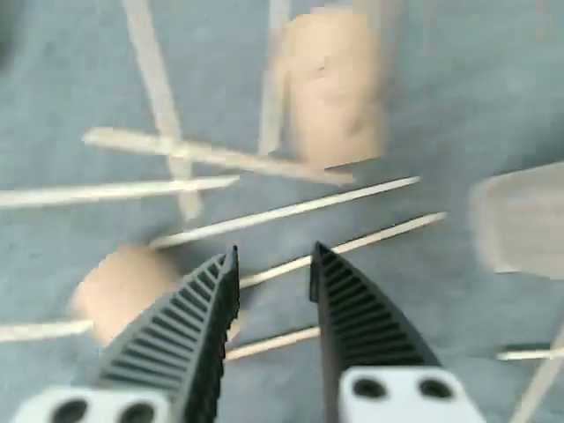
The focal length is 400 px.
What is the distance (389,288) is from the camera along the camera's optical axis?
11.06 inches

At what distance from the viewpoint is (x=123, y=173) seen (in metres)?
0.282

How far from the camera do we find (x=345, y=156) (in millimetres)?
251

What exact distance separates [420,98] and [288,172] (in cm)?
11.2

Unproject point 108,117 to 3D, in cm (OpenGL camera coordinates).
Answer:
(-12.2, 6.8, -28.3)

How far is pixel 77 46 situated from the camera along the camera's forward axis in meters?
0.282

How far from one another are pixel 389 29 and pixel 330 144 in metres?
0.113

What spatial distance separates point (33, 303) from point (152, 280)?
0.097 m

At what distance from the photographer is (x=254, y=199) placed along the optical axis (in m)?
0.289

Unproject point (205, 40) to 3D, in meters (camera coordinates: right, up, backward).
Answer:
(-0.054, 0.124, -0.287)

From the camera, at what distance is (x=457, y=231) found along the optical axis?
286 millimetres

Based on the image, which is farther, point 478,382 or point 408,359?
point 478,382

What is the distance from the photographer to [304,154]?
0.290 m

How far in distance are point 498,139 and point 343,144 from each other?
0.132 meters

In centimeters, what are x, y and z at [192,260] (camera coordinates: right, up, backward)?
(-6.4, -3.4, -28.7)

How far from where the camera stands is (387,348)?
0.089 meters

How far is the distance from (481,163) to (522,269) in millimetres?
80

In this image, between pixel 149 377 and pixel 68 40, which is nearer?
pixel 149 377

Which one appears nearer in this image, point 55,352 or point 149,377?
point 149,377

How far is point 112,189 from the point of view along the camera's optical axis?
0.282 metres

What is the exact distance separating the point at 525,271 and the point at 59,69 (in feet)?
1.164
